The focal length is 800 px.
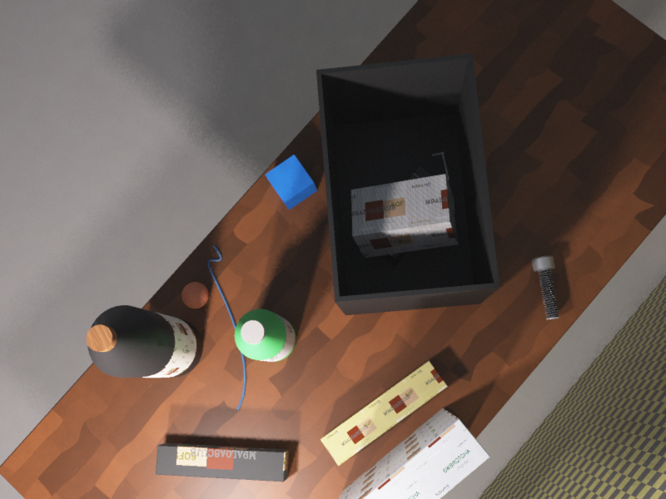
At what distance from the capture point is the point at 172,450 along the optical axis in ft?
3.74

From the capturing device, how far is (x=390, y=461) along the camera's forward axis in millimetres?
1010

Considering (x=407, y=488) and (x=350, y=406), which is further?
(x=350, y=406)

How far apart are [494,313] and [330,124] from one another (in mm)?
368

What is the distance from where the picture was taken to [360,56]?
2.19 meters

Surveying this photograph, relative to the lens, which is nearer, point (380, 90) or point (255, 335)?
point (255, 335)

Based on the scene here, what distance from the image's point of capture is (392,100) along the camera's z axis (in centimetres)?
114.1

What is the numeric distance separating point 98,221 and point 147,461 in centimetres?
112.5

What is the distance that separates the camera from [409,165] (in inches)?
47.91

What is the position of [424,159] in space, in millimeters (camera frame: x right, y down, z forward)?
(140, -138, 1217)

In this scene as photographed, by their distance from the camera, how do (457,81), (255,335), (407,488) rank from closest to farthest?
1. (407,488)
2. (255,335)
3. (457,81)

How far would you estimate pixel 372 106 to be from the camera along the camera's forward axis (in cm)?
115.9

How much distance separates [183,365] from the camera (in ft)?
3.69

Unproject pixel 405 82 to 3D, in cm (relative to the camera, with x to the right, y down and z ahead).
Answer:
(9.8, -22.5, 107.7)

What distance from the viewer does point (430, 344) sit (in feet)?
3.85

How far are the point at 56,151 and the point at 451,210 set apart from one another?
4.904 feet

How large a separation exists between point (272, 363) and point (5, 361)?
1231mm
